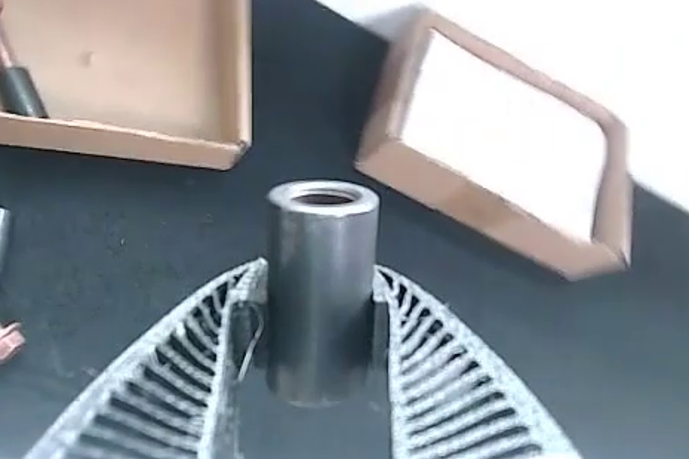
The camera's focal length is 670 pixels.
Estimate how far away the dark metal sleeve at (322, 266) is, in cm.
12.6
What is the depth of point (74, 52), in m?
0.378
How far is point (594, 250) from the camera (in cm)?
44.6
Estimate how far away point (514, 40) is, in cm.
45.4
